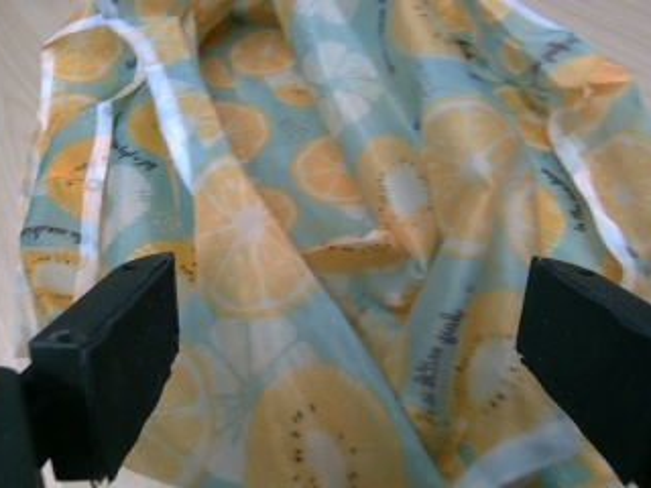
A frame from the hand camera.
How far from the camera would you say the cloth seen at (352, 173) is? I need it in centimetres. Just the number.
17

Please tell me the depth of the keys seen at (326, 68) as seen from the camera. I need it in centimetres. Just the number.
Not in view.

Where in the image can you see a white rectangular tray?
No white rectangular tray in this image.

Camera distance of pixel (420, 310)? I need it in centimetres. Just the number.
14

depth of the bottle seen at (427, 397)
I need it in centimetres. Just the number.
Not visible.

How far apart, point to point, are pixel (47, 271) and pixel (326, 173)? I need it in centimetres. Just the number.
13

